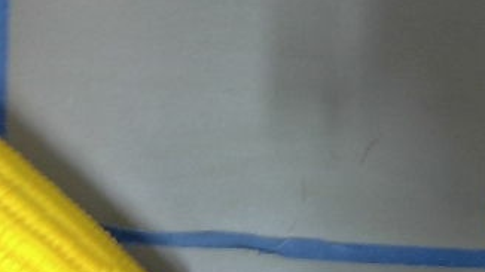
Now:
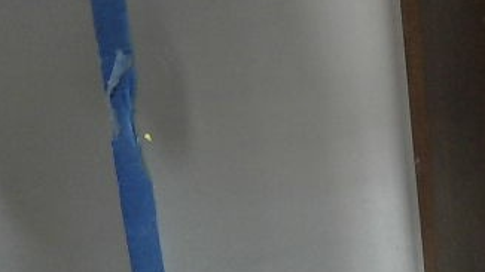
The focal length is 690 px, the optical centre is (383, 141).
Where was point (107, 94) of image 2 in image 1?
out of view
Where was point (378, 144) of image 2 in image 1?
out of view
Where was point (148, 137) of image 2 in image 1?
out of view
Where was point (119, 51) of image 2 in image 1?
out of view
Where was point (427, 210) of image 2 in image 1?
out of view
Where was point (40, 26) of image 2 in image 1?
out of view
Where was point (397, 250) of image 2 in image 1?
out of view
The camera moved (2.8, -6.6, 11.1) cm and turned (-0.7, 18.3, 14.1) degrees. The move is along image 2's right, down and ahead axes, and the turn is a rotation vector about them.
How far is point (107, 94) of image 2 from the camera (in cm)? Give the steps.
Match in image 1: out of view, so can't triangulate
Depth ≈ 21.5 cm
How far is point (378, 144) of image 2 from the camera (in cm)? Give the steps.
Match in image 1: out of view, so can't triangulate
Depth ≈ 25.9 cm
